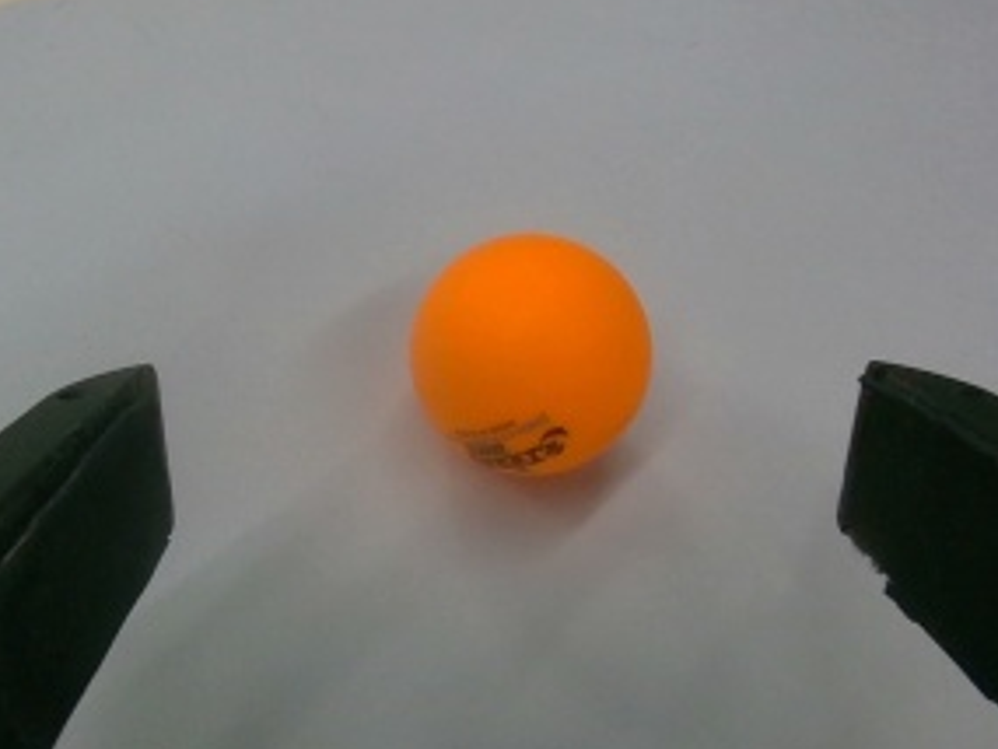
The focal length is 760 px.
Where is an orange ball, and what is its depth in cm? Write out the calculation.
Location: (534, 348)
Opposite edges: (448, 269), (614, 435)
Apparent span = √((614 - 448)² + (435 - 269)²) = 235 px
Actual span ≈ 3.6 cm
Depth = focal length · actual span / apparent span = 760 · 3.6 / 235 = 11.6 cm
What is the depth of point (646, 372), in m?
0.119
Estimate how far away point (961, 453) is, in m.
0.067
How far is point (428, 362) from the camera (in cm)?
11.8
